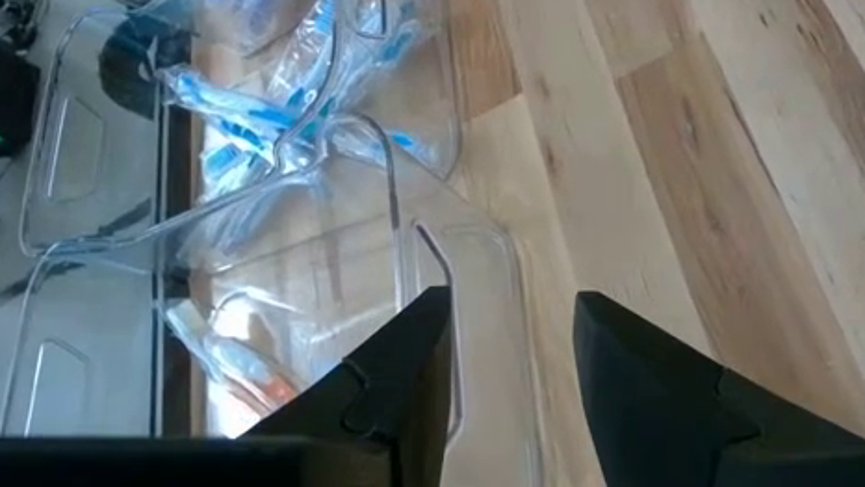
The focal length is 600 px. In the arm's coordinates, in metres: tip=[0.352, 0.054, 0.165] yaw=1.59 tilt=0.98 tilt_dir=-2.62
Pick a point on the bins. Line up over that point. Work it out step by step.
Bins: pixel (513, 368)
Spot straight below the gripper: (725, 424)
Offset right in the image ≈ -0.082 m
Offset up in the image ≈ 0.030 m
Image right, in the arm's axes = (cos(yaw), sin(yaw)) = (cos(1.59), sin(1.59)) = (-0.019, 1.000)
Image up, in the arm's axes = (-sin(yaw), cos(yaw)) = (-1.000, -0.019)
Move = offset right × image right + offset up × image up = -0.082 × (-0.019, 1.000) + 0.030 × (-1.000, -0.019) = (-0.028, -0.083) m
New position = tip + move = (0.352, 0.054) + (-0.028, -0.083) = (0.324, -0.029) m
Distance to move = √((-0.028)² + (-0.083)²) = 0.088 m
Lined up before moving (within 0.02 m)? 0.088 ≥ 0.02, so no
